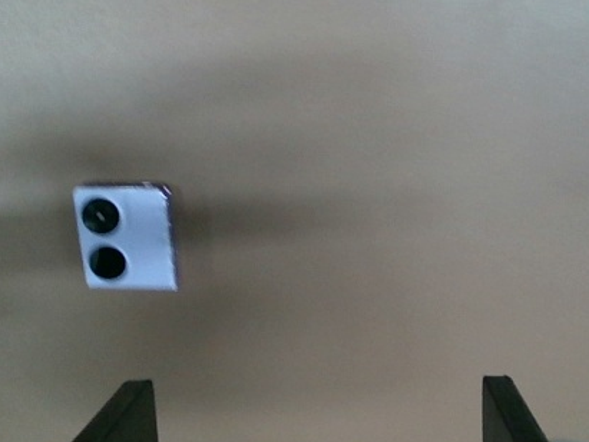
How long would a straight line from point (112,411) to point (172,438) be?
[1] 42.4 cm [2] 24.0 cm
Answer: [1]
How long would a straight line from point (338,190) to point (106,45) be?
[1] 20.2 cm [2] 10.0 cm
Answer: [1]
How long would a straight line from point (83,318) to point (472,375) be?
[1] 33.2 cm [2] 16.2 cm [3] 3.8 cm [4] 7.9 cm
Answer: [1]
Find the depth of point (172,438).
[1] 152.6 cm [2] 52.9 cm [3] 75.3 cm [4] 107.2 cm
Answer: [2]
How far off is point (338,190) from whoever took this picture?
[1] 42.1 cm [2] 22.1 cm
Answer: [1]
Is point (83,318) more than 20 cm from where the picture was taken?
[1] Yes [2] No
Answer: [1]
